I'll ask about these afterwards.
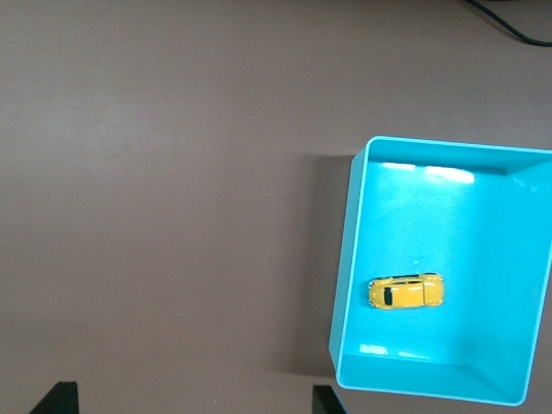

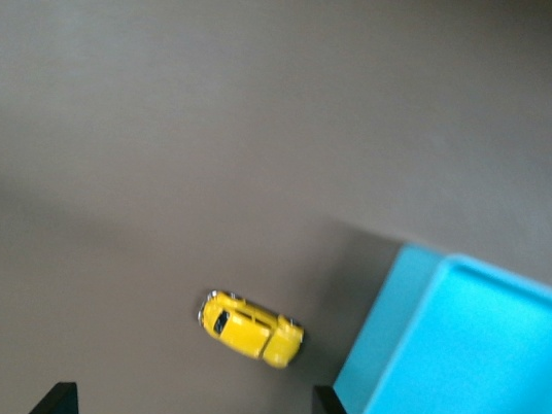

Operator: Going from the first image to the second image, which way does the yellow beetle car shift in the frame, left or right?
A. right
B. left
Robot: B
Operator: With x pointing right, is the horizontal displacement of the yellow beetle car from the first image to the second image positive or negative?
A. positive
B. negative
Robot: B
